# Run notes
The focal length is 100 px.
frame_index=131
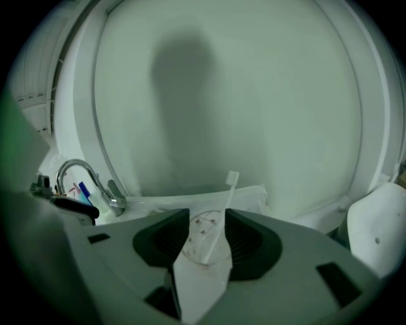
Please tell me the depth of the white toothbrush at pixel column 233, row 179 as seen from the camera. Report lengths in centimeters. 35.3
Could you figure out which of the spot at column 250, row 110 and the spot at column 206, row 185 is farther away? spot at column 206, row 185
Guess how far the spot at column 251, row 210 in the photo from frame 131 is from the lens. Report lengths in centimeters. 20.2
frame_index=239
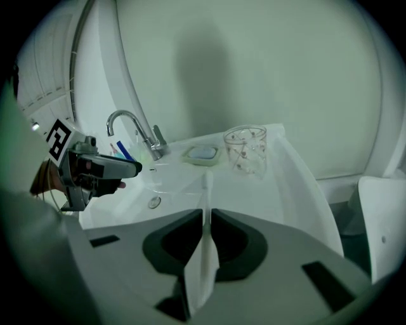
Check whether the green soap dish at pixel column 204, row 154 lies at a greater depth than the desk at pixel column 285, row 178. Yes
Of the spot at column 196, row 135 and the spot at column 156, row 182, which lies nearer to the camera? spot at column 156, row 182
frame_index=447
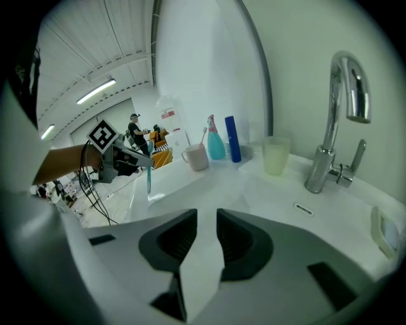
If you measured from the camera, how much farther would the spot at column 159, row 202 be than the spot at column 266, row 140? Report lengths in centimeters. 4.2
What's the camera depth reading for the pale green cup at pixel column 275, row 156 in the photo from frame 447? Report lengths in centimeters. 21.4
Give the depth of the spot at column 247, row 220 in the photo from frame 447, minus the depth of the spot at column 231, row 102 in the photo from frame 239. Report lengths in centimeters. -29.2
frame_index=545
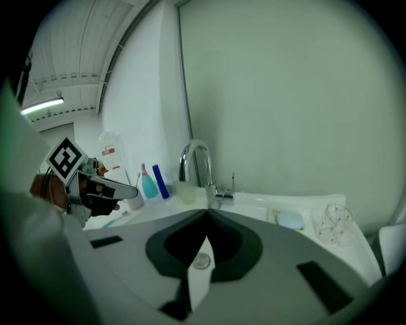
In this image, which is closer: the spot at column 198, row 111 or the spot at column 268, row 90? spot at column 268, row 90
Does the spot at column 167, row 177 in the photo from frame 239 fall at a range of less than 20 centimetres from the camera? No
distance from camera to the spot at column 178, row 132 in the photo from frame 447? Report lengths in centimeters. 126.6
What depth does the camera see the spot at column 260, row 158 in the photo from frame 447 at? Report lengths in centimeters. 32.3
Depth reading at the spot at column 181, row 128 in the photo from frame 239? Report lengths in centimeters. 53.1
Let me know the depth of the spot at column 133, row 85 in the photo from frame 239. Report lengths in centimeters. 46.7
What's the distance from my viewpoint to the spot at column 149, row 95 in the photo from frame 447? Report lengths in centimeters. 311.0
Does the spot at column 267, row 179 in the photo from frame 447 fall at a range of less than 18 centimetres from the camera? No
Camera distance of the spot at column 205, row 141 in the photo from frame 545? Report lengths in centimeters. 52.9
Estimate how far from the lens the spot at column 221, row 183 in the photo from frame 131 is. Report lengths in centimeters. 36.6
